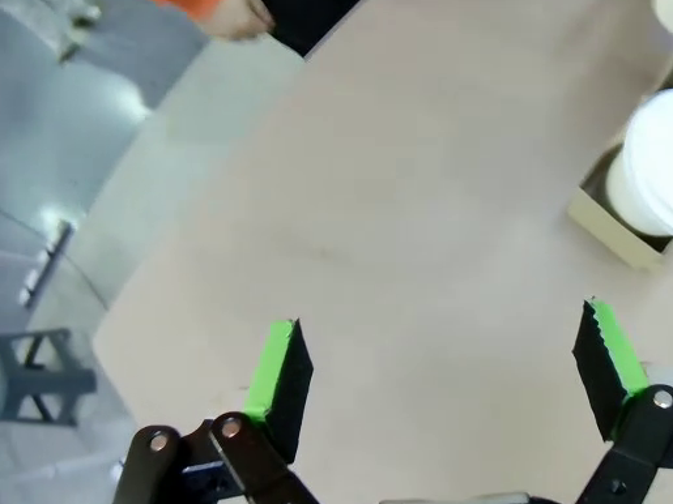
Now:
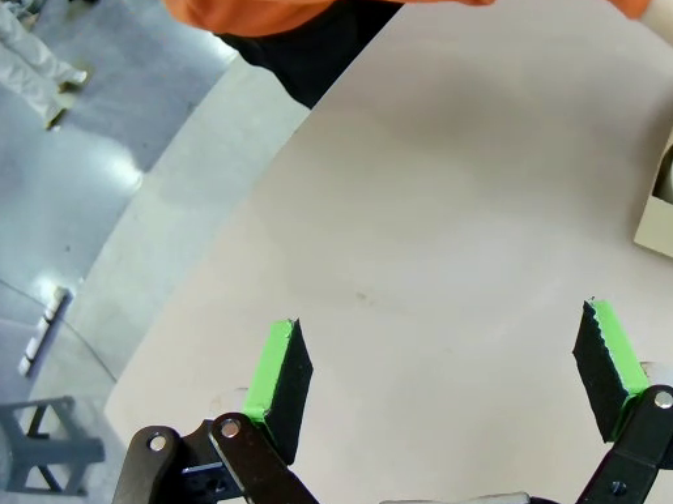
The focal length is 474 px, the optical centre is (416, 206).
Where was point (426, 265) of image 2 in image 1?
[381, 229]
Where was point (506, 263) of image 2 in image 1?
[455, 234]
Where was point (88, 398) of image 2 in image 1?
[83, 331]
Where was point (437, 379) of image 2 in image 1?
[381, 336]
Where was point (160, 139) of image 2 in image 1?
[167, 78]
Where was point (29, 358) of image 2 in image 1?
[29, 289]
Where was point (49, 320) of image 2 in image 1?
[50, 253]
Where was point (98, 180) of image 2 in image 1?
[105, 116]
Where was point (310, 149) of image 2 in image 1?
[287, 111]
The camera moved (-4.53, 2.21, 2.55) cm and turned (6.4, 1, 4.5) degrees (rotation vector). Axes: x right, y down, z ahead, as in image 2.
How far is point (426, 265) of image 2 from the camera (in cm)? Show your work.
Same point in image 1: (381, 229)
Lens distortion: small
Without the rotation = (381, 229) rotated by (-6.4, -1, -4.5) degrees = (376, 286)
Disparity in x = 376 - 426 = -50 px
Pixels from centre = 376 - 416 = -40 px
Depth = (focal length * move right - pixels from centre * move ahead) / disparity = (474 * (-4.53) - (-40) * 2.55) / (-50) = (-2147.22 - (-102)) / (-50) = -2045.22 / (-50) = 40.9 cm
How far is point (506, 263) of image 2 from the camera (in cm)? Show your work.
Same point in image 1: (455, 234)
Lens distortion: small
Without the rotation = (455, 234) rotated by (-6.4, -1, -4.5) degrees = (451, 285)
Disparity in x = 451 - 506 = -55 px
Pixels from centre = 451 - 416 = 35 px
Depth = (focal length * move right - pixels from centre * move ahead) / disparity = (474 * (-4.53) - 35 * 2.55) / (-55) = (-2147.22 - 89.25) / (-55) = -2236.47 / (-55) = 40.7 cm
